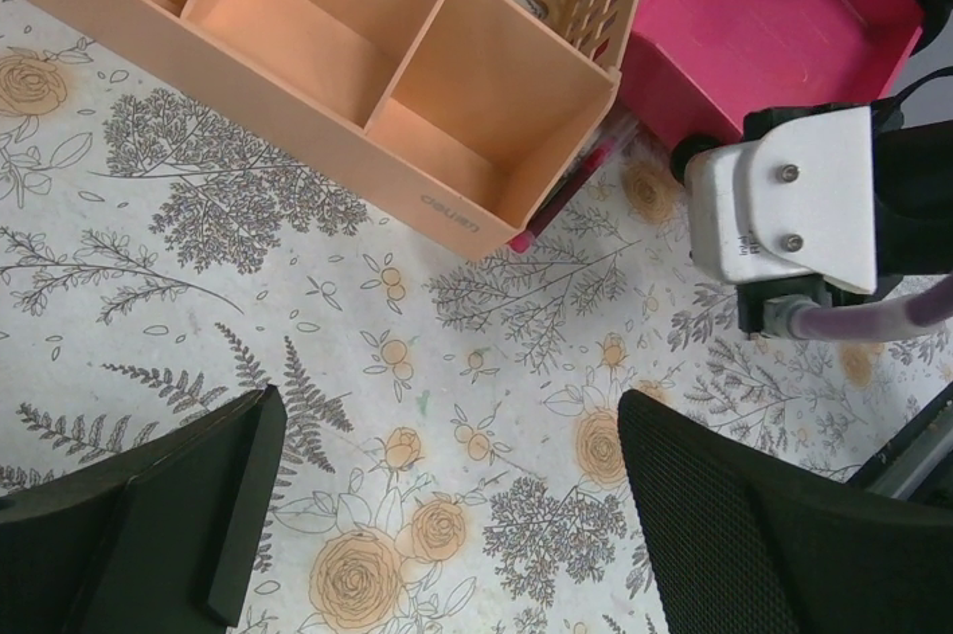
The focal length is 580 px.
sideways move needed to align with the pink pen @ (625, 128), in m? Roughly 0.111 m to the right for the pink pen @ (625, 128).
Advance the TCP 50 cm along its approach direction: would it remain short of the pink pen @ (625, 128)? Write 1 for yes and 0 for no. 0
